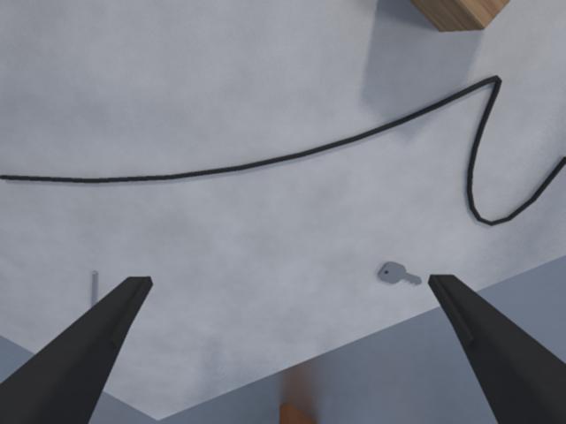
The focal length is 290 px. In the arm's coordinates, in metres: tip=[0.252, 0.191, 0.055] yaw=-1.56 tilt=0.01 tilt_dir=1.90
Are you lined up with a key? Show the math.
Key: pixel (396, 274)
Where the gripper would land: (289, 159)
Offset right in the image ≈ 0.091 m
Offset up in the image ≈ -0.102 m
Image right, in the arm's axes = (cos(yaw), sin(yaw)) = (cos(-1.56), sin(-1.56)) = (0.011, -1.000)
Image up, in the arm's axes = (-sin(yaw), cos(yaw)) = (1.000, 0.011)
Move = offset right × image right + offset up × image up = 0.091 × (0.011, -1.000) + (-0.102) × (1.000, 0.011) = (-0.101, -0.092) m
Target = tip + move = (0.252, 0.191) + (-0.101, -0.092) = (0.151, 0.099) m
Length of the move = √((-0.101)² + (-0.092)²) = 0.137 m
Lined up (within 0.02 m)? 0.137 ≥ 0.02, so no
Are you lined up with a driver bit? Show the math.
Driver bit: pixel (94, 288)
Where the gripper would land: (289, 159)
Offset right in the image ≈ -0.177 m
Offset up in the image ≈ -0.118 m
Image right, in the arm's axes = (cos(yaw), sin(yaw)) = (cos(-1.56), sin(-1.56)) = (0.011, -1.000)
Image up, in the arm's axes = (-sin(yaw), cos(yaw)) = (1.000, 0.011)
Move = offset right × image right + offset up × image up = -0.177 × (0.011, -1.000) + (-0.118) × (1.000, 0.011) = (-0.120, 0.176) m
Target = tip + move = (0.252, 0.191) + (-0.120, 0.176) = (0.132, 0.367) m
Length of the move = √((-0.120)² + 0.176²) = 0.213 m
Lined up (within 0.02 m)? 0.213 ≥ 0.02, so no
